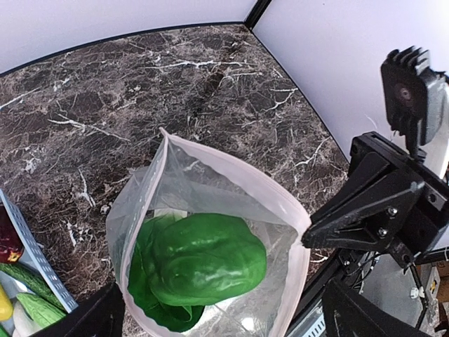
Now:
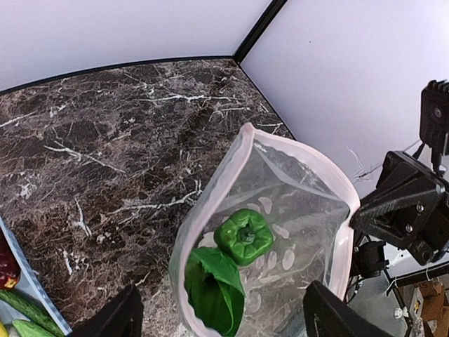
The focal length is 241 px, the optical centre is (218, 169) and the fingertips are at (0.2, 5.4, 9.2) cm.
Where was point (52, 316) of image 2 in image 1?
[53, 290]
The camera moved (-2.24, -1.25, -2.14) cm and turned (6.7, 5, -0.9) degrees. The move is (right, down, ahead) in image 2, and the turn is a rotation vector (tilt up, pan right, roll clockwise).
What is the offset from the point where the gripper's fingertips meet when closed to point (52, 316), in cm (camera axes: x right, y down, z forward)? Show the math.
Same point in image 1: (53, 290)
Lens distortion: large, but it mostly cancels out here
With the camera's turn undone = (53, 290) rotated by (-6.7, -5, 0.9) degrees = (4, 335)
Shift in x = 4 − 52 = -48 px
Pixels from centre = 4 − 218 = -214 px
Depth = (focal length × move right − pixels from centre × move ahead) / shift = (241 × (-2.24) − (-214) × (-2.14)) / (-48) = (-539.84 − 457.96) / (-48) = -997.8 / (-48) = 20.8 cm
Right of the camera ≈ -20.3 cm
Down from the camera ≈ 18.0 cm
Offset = (right, down, depth) − fingertips = (-20.3, 18.0, 20.8) − (0.2, 5.4, 9.2) = (-20.5, 12.6, 11.6) cm
Between the fingers? no
